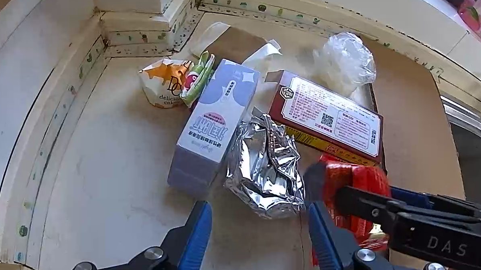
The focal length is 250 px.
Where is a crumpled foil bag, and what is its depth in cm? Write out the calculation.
Pixel: (265, 170)
Opposite edges: (234, 140), (303, 198)
Span in the image = sqrt((303 - 234)^2 + (198 - 140)^2) = 90 px
True span ≈ 6.5 cm
Depth = focal length * true span / span in the image = 250 * 6.5 / 90 = 18.1 cm
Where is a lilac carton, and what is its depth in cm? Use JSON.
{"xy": [213, 122], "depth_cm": 18.1}
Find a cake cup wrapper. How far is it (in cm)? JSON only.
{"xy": [161, 85], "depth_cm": 20.6}
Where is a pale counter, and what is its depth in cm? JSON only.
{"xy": [104, 154], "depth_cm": 19.0}
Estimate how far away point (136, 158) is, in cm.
19.6
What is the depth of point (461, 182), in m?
0.25
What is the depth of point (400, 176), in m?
0.23
